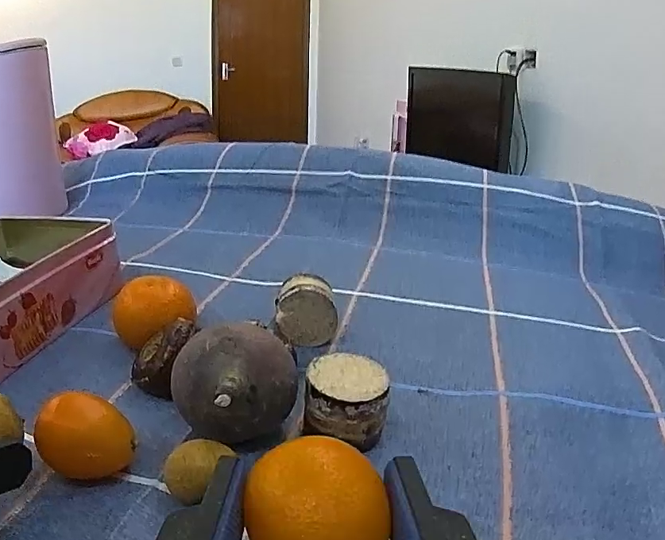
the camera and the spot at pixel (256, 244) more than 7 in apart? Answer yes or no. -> Yes
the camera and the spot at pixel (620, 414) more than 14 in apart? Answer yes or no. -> No
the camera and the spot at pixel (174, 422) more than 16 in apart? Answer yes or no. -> No
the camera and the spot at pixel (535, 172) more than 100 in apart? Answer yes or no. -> No
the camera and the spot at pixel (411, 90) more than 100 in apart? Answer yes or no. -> No
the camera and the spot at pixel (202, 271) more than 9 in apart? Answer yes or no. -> Yes
